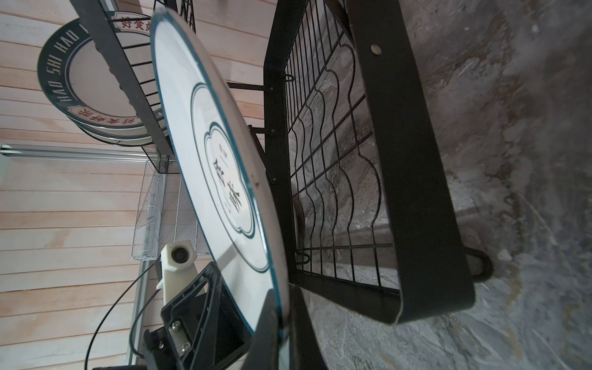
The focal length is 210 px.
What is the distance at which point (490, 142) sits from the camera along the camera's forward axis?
119 mm

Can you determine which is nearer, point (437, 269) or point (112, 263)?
point (437, 269)

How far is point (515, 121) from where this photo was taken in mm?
109

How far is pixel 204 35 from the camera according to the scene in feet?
1.580

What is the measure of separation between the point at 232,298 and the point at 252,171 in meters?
0.153

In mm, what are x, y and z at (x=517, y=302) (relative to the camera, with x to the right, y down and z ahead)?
(125, 59, 109)

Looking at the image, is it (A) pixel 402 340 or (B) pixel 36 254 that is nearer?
(A) pixel 402 340

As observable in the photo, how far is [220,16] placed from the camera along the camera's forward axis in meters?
0.448

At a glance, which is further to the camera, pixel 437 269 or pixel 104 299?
pixel 104 299

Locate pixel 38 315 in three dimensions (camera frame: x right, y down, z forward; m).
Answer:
(-0.769, 0.399, 0.652)

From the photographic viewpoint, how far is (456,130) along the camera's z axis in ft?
0.451

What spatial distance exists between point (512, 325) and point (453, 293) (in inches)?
1.71

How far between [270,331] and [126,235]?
0.934m

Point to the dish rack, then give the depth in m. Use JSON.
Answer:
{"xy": [410, 160], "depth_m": 0.118}

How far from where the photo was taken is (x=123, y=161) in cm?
86.4

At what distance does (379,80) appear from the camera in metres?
0.128

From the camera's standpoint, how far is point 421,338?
162 millimetres

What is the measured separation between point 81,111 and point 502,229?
43.8 centimetres
